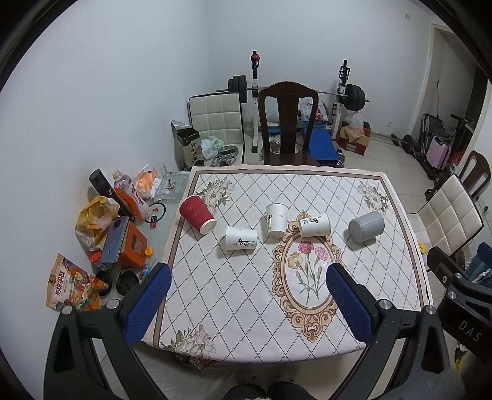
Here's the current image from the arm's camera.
Going by the picture, should the grey ribbed cup at [366, 226] be shifted left or right to make it less off-centre?
Answer: left
Would nudging the grey ribbed cup at [366, 226] rightward in the camera's view give it more room from the red ribbed cup at [196, 213]?
Answer: yes
Sorting by position in the frame with the lowest in the image listed first, which of the dark wooden chair at [287, 120] or the red ribbed cup at [196, 213] comes first?
Answer: the red ribbed cup
Held up as a printed transparency and seen from its printed side, which side of the red ribbed cup at [196, 213] would the dark wooden chair at [287, 120] be on, right or left?
Answer: right
